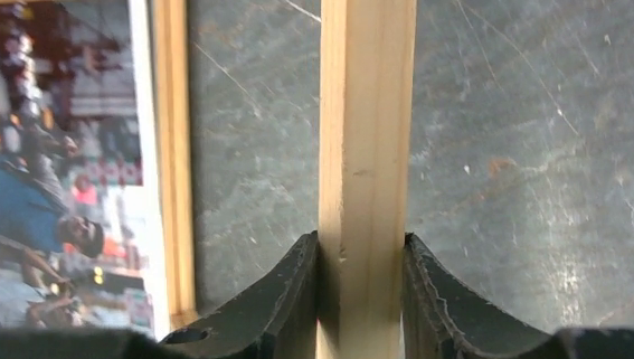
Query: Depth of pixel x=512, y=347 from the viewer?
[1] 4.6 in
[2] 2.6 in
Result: [2]
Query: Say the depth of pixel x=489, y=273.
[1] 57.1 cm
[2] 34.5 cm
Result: [2]
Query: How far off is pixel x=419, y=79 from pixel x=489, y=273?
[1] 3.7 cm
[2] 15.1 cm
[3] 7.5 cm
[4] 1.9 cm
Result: [2]
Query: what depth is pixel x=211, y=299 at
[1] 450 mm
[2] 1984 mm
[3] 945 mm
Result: [1]
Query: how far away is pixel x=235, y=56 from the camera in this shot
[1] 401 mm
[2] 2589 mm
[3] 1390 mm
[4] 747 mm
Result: [1]
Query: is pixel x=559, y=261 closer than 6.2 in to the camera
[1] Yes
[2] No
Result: [2]
